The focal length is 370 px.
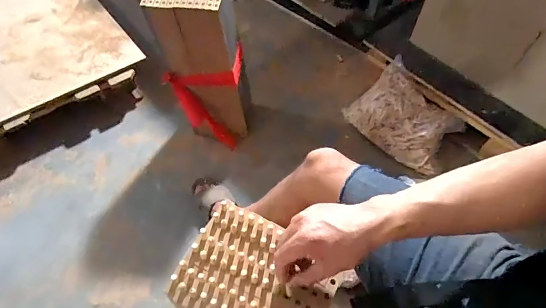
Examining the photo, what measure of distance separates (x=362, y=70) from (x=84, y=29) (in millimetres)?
1063

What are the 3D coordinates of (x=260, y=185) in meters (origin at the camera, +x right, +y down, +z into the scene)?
(-0.041, 0.101, 1.188)

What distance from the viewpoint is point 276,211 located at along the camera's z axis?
818 mm

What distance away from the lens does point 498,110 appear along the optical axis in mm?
1151

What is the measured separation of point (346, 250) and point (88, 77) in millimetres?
1096

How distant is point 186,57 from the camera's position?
1.000 meters

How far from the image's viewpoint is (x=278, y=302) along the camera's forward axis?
1.546ft

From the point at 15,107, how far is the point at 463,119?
1390mm

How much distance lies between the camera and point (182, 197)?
1087 mm

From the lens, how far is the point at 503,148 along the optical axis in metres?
1.140

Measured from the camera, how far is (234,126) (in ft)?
3.772

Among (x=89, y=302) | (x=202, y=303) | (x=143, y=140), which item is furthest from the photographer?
(x=143, y=140)

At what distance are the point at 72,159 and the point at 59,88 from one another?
223mm

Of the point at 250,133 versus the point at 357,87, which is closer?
the point at 250,133

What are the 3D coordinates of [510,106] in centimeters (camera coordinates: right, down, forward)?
(73.4, -14.8, 115.0)

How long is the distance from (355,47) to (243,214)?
1.250 meters

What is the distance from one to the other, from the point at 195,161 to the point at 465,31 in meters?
0.911

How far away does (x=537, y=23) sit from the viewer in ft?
3.197

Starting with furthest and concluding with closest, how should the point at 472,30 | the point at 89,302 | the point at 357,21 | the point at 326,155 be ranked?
the point at 357,21
the point at 472,30
the point at 89,302
the point at 326,155

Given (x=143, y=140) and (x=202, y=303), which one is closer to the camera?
(x=202, y=303)

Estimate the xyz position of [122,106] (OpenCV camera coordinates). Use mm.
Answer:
(-535, -170, 1325)

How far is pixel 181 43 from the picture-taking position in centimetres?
95.9
